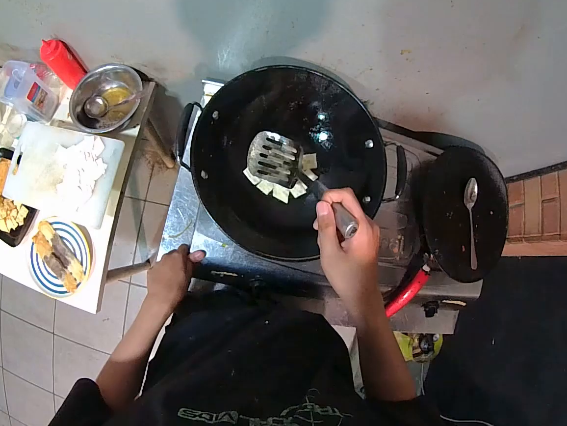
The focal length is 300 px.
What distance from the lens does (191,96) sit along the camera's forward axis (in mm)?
712

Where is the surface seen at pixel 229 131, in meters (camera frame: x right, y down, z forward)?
(-0.085, -0.130, 0.467)

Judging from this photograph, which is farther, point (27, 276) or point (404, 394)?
point (27, 276)

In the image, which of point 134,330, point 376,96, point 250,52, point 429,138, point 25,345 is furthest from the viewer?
point 25,345

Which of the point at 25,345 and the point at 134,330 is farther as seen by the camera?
the point at 25,345

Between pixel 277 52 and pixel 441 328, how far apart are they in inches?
31.37

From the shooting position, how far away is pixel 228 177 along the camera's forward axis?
0.47 metres

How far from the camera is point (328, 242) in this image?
12.77 inches

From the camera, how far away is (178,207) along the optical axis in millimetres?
634

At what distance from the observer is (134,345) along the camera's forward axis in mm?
371

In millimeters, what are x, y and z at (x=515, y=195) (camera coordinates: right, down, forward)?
(731, -44, 740)

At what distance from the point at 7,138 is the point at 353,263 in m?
0.90

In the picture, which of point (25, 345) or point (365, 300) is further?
point (25, 345)

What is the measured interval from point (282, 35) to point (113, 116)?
460 mm

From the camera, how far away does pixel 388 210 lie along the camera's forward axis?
59.1cm

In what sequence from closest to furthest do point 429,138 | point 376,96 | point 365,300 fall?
1. point 365,300
2. point 376,96
3. point 429,138

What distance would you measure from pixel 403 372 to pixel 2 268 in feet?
3.00

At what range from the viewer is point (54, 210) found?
0.51 meters

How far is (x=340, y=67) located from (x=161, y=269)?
1.563 ft

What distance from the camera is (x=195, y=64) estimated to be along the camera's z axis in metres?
0.57

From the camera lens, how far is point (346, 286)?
0.33 m

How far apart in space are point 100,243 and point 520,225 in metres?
1.16

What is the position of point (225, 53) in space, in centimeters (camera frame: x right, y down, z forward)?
(-10.7, -31.2, 52.5)
